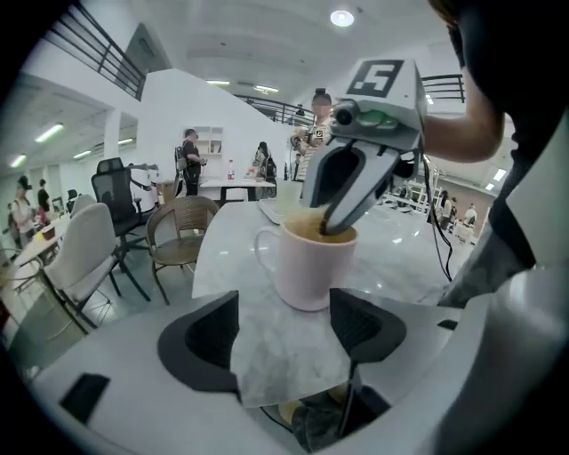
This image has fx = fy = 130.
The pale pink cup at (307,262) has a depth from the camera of 112 mm.
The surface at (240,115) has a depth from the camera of 2580 mm.
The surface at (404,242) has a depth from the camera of 332 mm.
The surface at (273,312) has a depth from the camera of 135 mm.
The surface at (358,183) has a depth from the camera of 108 mm.
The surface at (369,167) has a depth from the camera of 104 mm.
